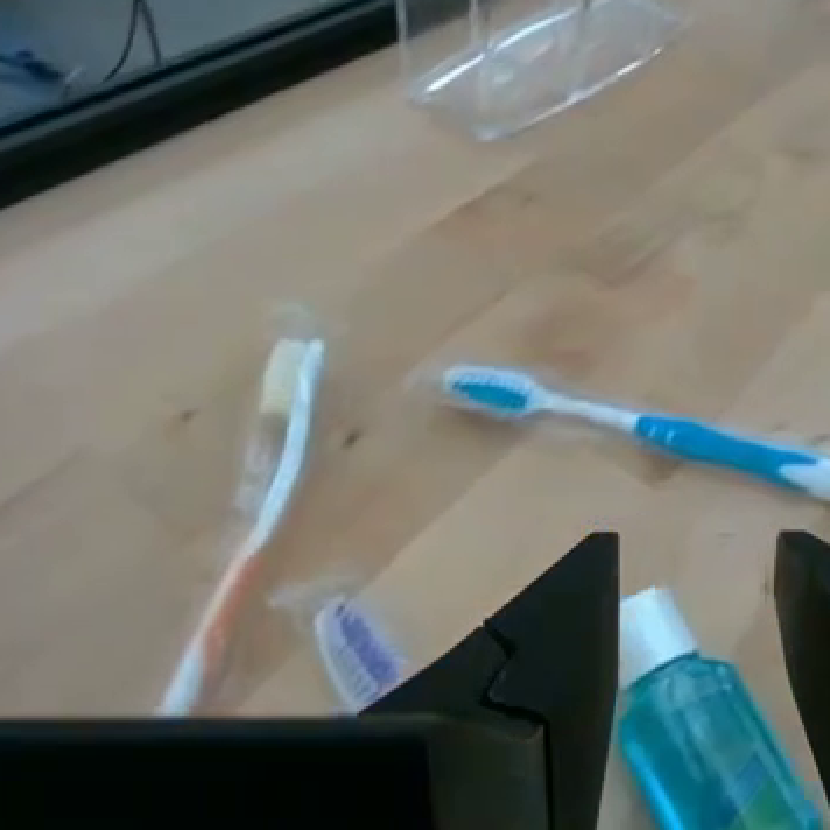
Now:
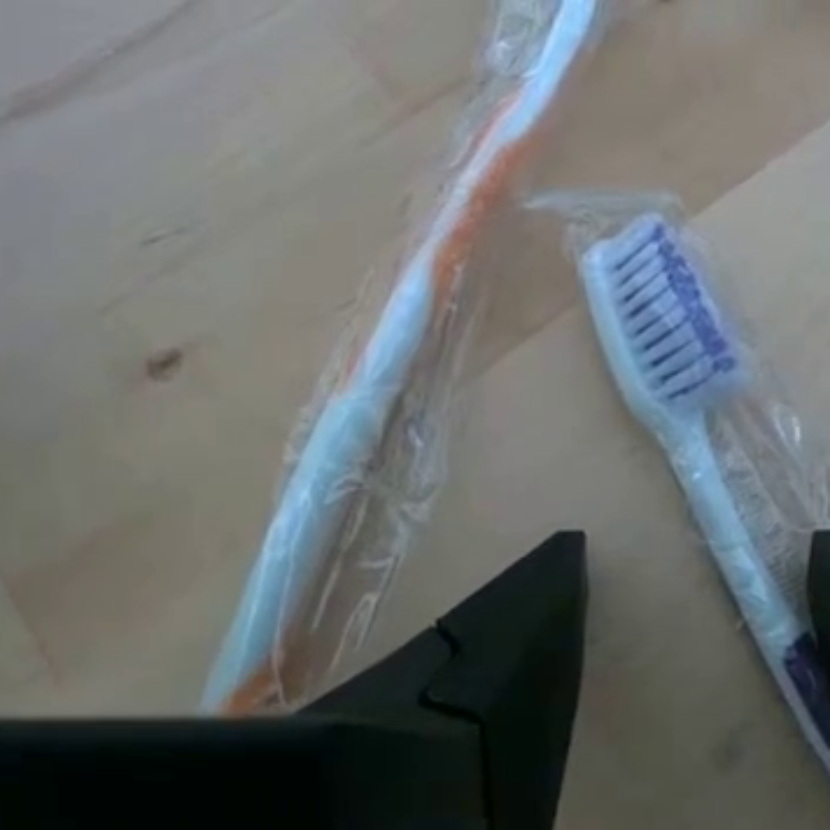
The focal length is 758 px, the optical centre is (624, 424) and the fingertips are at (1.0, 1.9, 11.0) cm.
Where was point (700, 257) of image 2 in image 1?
[374, 612]
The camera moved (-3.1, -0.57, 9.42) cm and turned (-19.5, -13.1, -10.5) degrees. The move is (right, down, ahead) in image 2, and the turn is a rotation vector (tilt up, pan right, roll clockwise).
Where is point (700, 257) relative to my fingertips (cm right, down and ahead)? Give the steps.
In image 1: (374, 612)
Lens distortion: small
Corrected for the turn = (374, 612) rotated by (19.5, 13.1, 10.5) degrees = (554, 318)
Disparity in x = 554 - 700 = -146 px
Pixels from centre = 554 - 624 = -70 px
Depth = (focal length × move right - pixels from centre × move ahead) / disparity = (758 × (-3.1) - (-70) × 9.42) / (-146) = (-2349.8 - (-659.4)) / (-146) = -1690.4 / (-146) = 11.6 cm
Right of the camera = (x - centre x) × depth / focal length = (700 - 624) × 11.6 / 758 = 1.2 cm
Down from the camera = (y - centre y) × depth / focal length = (257 - 424) × 11.6 / 758 = -2.6 cm
Offset = (right, down, depth) - fingertips = (1.2, -2.6, 11.6) - (1.0, 1.9, 11.0) = (0.2, -4.5, 0.6) cm
If I closed now, would that point be between the fingertips? no
